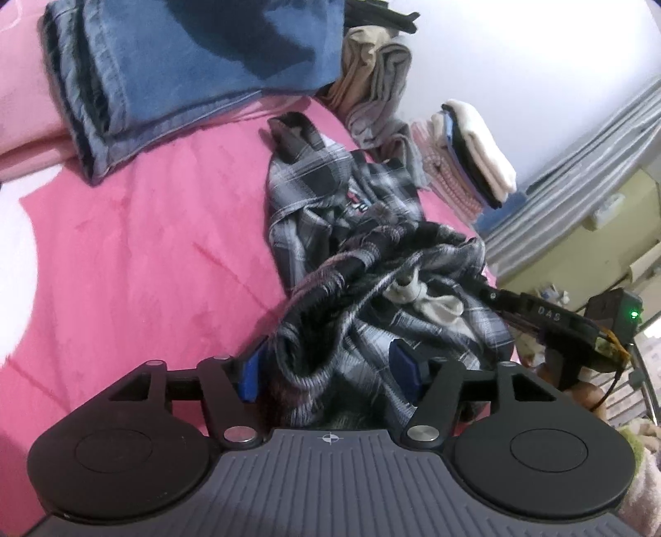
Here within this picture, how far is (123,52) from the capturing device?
115 mm

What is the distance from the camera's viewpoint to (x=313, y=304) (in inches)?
5.70

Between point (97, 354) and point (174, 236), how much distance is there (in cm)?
8.5

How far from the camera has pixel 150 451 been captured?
0.05 m

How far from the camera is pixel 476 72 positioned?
1265 mm

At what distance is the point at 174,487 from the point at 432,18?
1768mm

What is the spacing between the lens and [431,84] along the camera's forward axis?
1.36 metres

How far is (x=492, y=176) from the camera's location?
2.160 feet

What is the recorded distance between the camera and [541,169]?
157.0cm

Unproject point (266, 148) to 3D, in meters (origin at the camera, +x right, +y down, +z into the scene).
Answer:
(-0.067, -0.126, 0.291)

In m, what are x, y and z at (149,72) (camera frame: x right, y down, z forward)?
(-0.120, -0.130, 0.143)

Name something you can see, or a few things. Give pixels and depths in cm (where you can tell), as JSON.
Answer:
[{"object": "jeans", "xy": [185, 62], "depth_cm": 17.1}, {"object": "plaid shirt", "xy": [343, 215]}]

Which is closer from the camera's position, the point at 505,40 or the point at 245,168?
the point at 245,168

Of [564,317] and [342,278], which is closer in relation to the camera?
[342,278]

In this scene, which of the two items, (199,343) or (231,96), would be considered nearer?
(199,343)

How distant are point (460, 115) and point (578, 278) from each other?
1904mm

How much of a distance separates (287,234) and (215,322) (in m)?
0.09

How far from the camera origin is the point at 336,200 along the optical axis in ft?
0.88
